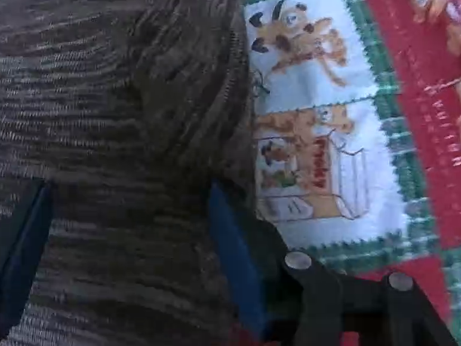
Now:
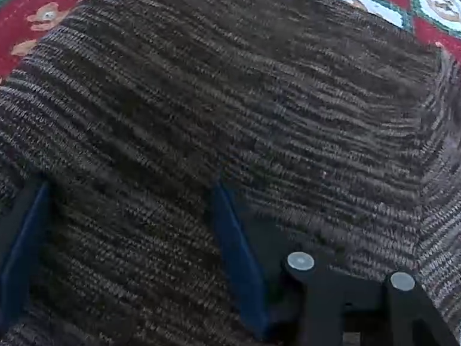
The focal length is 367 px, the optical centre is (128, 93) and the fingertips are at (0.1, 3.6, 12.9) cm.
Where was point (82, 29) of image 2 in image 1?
out of view
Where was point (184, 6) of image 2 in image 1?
out of view
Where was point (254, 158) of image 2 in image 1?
out of view
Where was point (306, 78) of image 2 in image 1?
[31, 60]
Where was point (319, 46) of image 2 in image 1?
[44, 25]
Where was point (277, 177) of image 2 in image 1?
[12, 142]
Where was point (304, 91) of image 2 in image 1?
[29, 69]
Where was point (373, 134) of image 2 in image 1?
[87, 79]
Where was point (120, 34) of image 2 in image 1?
out of view
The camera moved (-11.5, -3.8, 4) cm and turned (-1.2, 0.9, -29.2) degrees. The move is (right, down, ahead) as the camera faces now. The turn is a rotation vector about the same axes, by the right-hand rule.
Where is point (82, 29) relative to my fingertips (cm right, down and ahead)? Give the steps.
Same point in image 1: out of view, so can't triangulate
Depth by eye ≈ 14.4 cm
Right of the camera = (x - centre x) * depth / focal length = (82 - 128) * 14.4 / 367 = -1.8 cm
Down from the camera = (y - centre y) * depth / focal length = (29 - 93) * 14.4 / 367 = -2.5 cm
From the fingertips = (right, down, depth) - fingertips = (-1.8, -2.5, 14.4) - (0.1, 3.6, 12.9) = (-1.9, -6.1, 1.5) cm
Between the fingers? no
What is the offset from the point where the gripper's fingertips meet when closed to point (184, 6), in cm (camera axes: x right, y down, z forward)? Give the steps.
Same point in image 1: out of view, so can't triangulate
Depth by eye ≈ 16.4 cm
Right of the camera = (x - centre x) * depth / focal length = (184 - 128) * 16.4 / 367 = 2.5 cm
Down from the camera = (y - centre y) * depth / focal length = (6 - 93) * 16.4 / 367 = -3.9 cm
From the fingertips = (right, down, depth) - fingertips = (2.5, -3.9, 16.4) - (0.1, 3.6, 12.9) = (2.4, -7.5, 3.5) cm
Between the fingers? no
